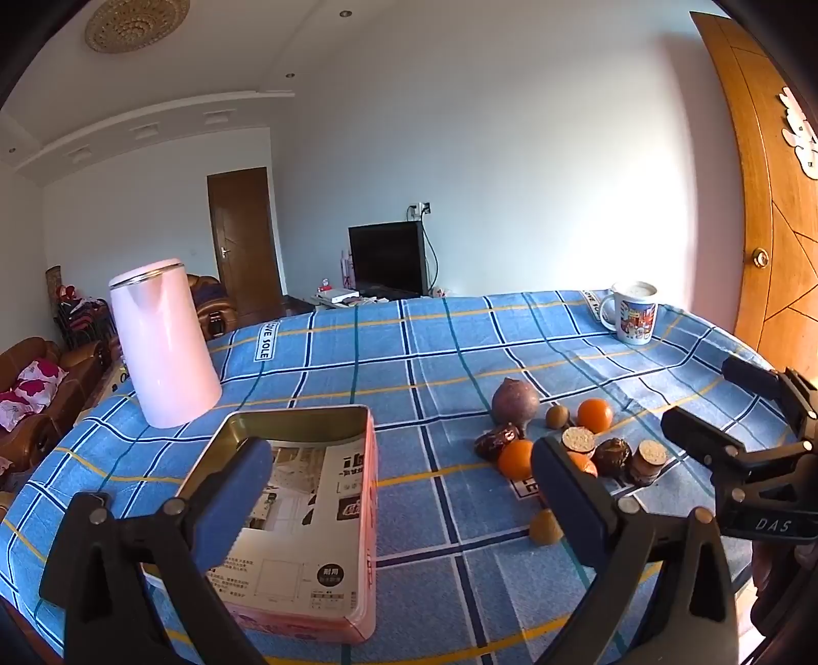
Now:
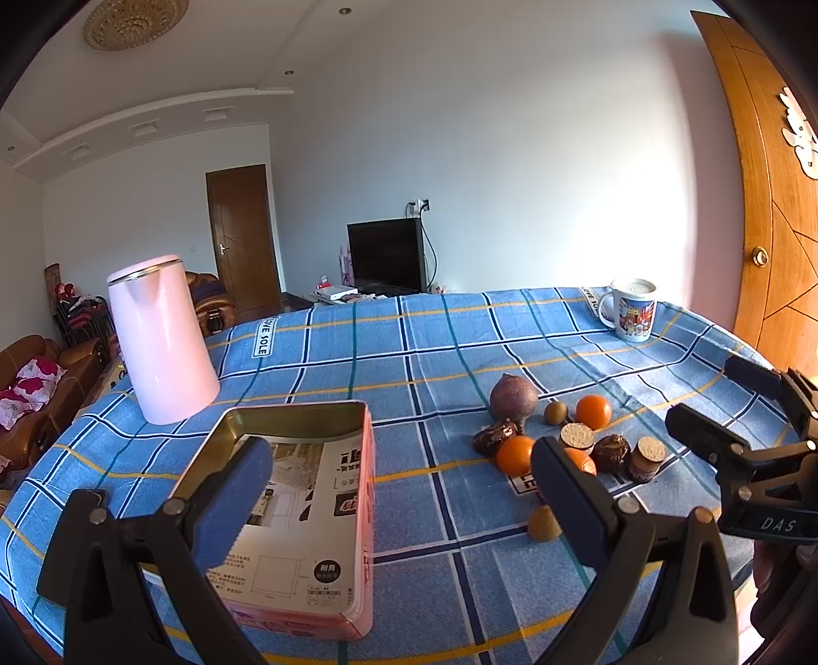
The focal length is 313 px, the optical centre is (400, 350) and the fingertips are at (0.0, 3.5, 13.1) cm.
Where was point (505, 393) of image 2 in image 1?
[507, 397]
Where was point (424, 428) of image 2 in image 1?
[426, 433]
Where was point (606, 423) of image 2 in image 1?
[607, 427]
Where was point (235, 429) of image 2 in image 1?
[238, 433]
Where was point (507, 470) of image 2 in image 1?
[509, 474]
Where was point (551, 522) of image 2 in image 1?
[553, 526]
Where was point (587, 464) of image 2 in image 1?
[588, 467]
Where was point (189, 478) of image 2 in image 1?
[191, 481]
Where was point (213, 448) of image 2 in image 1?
[215, 452]
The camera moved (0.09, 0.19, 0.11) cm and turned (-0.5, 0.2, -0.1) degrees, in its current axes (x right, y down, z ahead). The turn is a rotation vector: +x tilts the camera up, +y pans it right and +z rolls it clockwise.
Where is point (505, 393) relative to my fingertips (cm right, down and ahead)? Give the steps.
Same point in image 1: (507, 397)
Lens distortion: small
Without the rotation = (507, 397) rotated by (0.5, -0.2, 0.1) degrees = (506, 394)
Disparity in x = 506 - 505 = 1 px, too small to triangulate
Estimated depth ≈ 28.5 cm
Right of the camera ≈ 10.1 cm
Down from the camera ≈ 4.1 cm
Offset = (right, down, depth) - fingertips = (10.1, 4.1, 28.5) - (0.0, 3.5, 13.1) = (10.1, 0.6, 15.4) cm
If I closed now, would that point be between the fingertips? no
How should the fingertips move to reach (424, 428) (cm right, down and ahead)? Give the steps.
Same point in image 1: (426, 433)
Lens distortion: small
Without the rotation = (426, 433) rotated by (0.5, -0.2, 0.1) degrees = (425, 430)
Disparity in y = 430 - 428 = 2 px, too small to triangulate
Estimated depth ≈ 30.7 cm
Right of the camera ≈ 2.4 cm
Down from the camera ≈ 7.9 cm
Offset = (right, down, depth) - fingertips = (2.4, 7.9, 30.7) - (0.0, 3.5, 13.1) = (2.4, 4.4, 17.6) cm
If I closed now, would that point be between the fingertips? no
